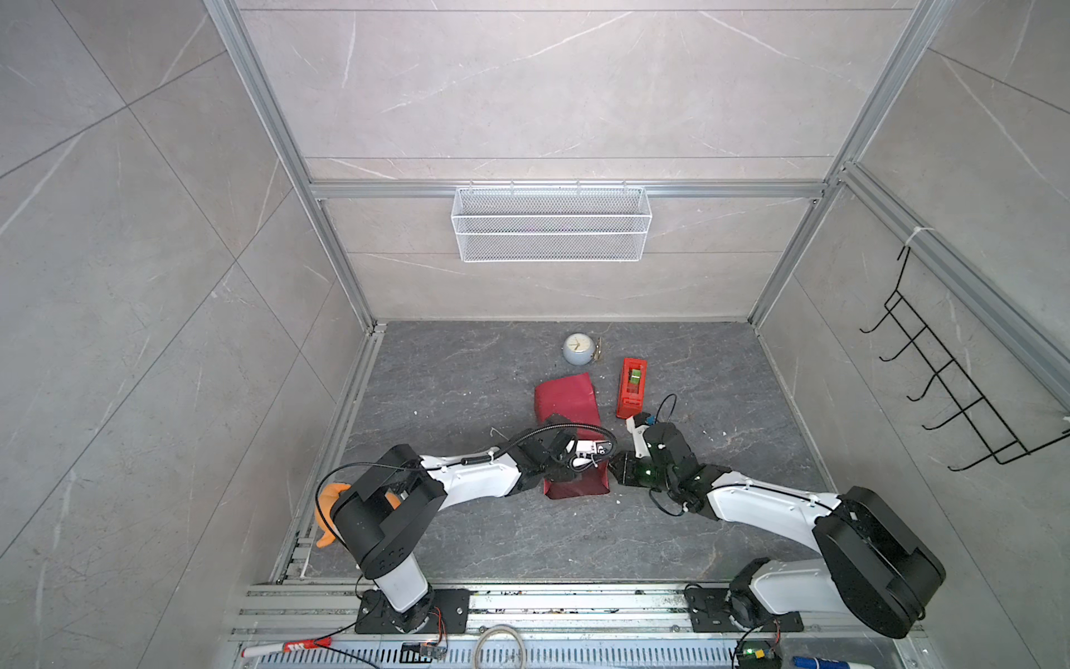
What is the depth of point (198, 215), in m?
0.663
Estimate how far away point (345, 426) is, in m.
1.025
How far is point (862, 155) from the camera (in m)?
0.858
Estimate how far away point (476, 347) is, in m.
1.168
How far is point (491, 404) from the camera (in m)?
1.046
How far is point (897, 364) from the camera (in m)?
0.786
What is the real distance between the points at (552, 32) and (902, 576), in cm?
92.9
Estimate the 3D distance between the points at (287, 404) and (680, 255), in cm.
101.3
